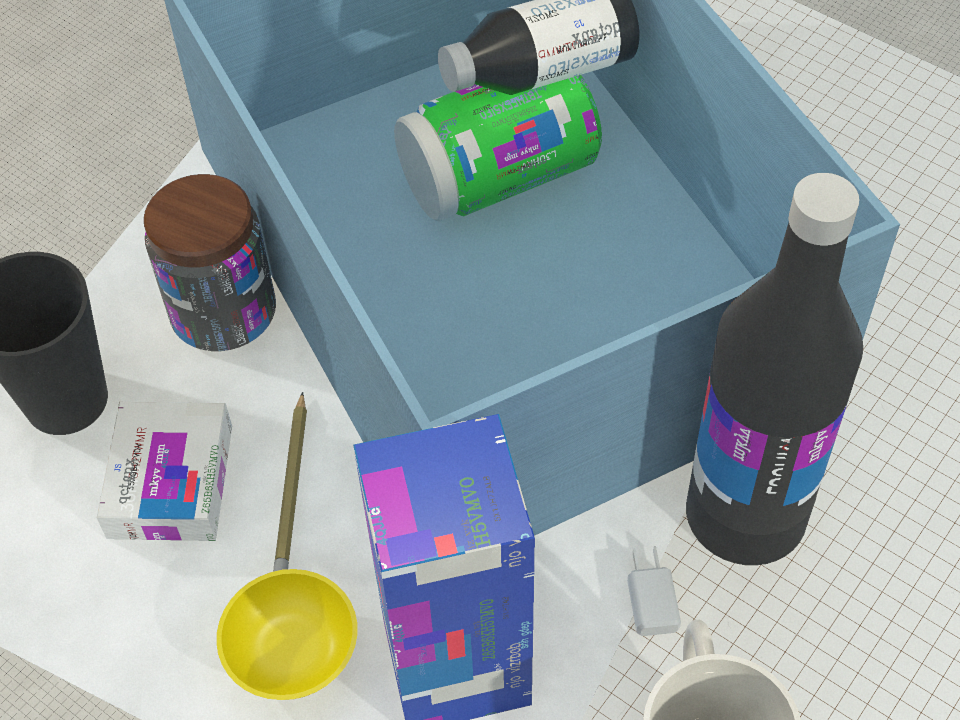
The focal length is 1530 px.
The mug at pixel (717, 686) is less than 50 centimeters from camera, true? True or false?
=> False.
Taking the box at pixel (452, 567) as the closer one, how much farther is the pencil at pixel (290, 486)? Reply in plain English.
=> It's 24.3 centimeters farther away.
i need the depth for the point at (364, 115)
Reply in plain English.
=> The camera is 115.0 centimeters from the point at (364, 115).
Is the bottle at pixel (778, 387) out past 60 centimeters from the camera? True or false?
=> True.
